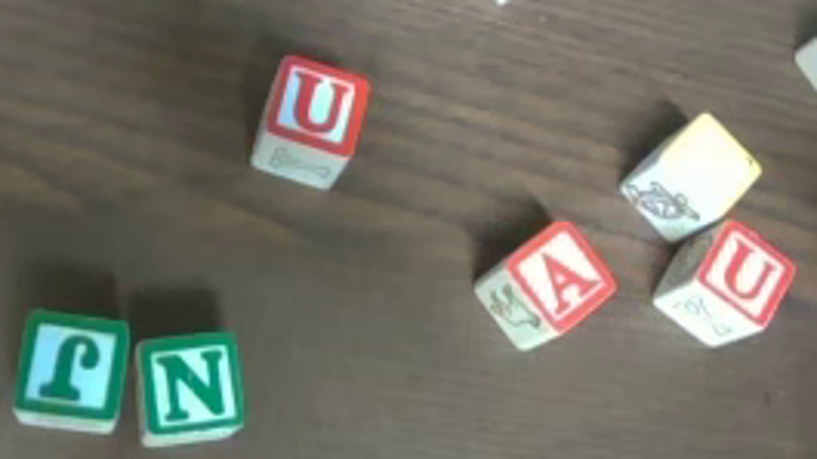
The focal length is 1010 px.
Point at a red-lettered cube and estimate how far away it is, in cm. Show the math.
Pixel: (550, 284)
Edges: (500, 322), (594, 252)
Apparent size = √((594 − 500)² + (322 − 252)²) = 117 px
Physical size ≈ 3.9 cm
Distance from the camera = focal length × physical size ÷ apparent size = 1010 × 3.9 ÷ 117 = 33.7 cm
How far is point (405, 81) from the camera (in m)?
0.374
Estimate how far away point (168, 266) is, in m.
0.337
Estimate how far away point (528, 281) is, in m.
0.329
